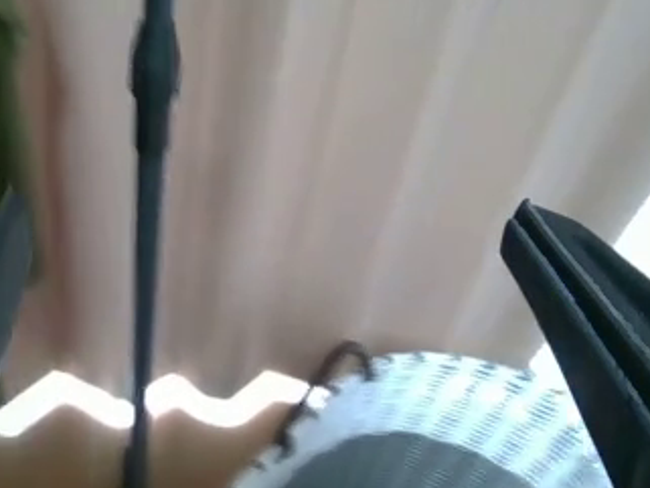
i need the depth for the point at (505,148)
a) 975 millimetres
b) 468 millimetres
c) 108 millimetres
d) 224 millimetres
a) 975 millimetres
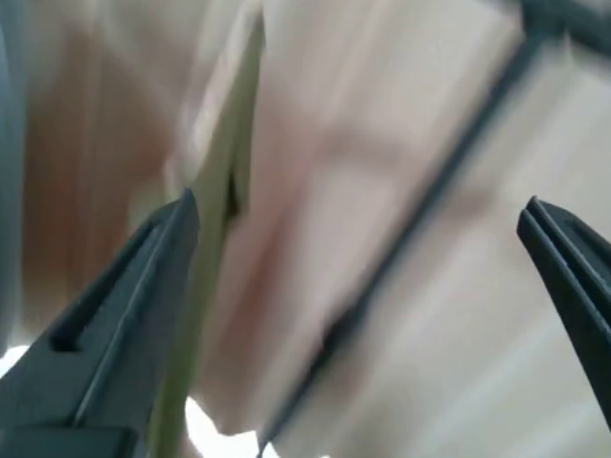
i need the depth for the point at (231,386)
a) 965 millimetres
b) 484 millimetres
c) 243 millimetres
a) 965 millimetres
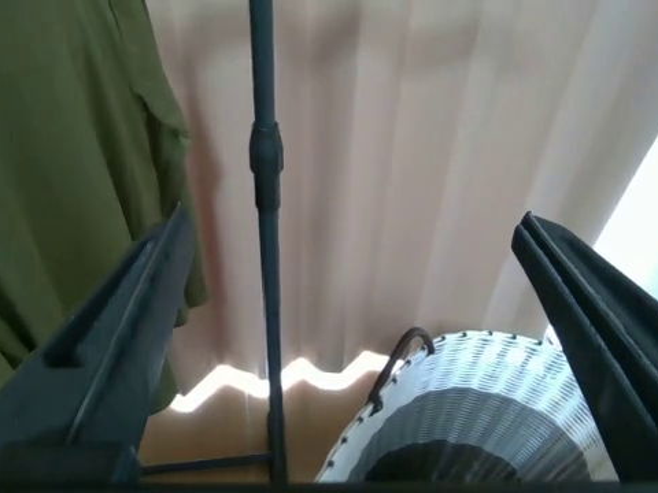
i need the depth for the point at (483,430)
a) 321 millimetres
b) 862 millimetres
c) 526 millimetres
b) 862 millimetres
